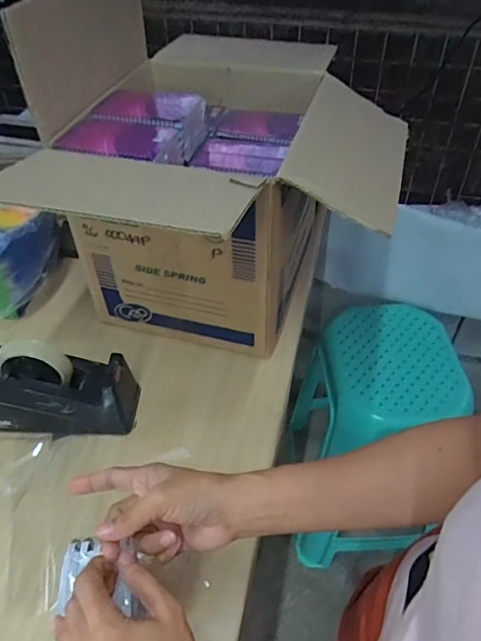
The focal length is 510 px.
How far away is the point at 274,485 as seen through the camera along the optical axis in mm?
403

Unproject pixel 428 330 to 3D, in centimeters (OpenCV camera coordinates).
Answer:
(44.1, 2.3, 119.4)

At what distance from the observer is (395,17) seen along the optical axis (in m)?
0.988

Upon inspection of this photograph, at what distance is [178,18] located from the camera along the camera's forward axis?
1068 millimetres

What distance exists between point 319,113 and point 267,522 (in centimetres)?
55.6

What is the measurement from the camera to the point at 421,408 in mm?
1027

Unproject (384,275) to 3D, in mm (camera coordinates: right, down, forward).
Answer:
(353, -109, 1248)

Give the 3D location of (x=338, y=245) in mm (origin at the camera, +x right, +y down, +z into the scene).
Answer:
(232, -178, 1201)

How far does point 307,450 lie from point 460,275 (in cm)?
82.5

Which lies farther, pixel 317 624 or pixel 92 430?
pixel 317 624

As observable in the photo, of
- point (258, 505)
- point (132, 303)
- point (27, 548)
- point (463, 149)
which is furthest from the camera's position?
point (463, 149)

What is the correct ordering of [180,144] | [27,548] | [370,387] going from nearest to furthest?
[27,548] < [180,144] < [370,387]

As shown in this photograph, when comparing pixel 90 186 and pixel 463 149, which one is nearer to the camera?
pixel 90 186

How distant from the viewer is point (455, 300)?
4.137 ft

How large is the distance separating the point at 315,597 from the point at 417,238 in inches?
38.01

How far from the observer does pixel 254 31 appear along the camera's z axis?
104.5 cm

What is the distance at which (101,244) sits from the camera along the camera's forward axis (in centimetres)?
68.5

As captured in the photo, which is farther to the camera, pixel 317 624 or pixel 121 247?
pixel 317 624

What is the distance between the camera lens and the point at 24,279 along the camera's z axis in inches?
30.83

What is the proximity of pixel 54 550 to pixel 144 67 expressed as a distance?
0.716 metres

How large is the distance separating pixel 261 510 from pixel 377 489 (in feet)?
0.303

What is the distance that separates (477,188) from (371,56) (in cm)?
42.8

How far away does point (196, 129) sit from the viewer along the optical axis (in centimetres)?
70.9
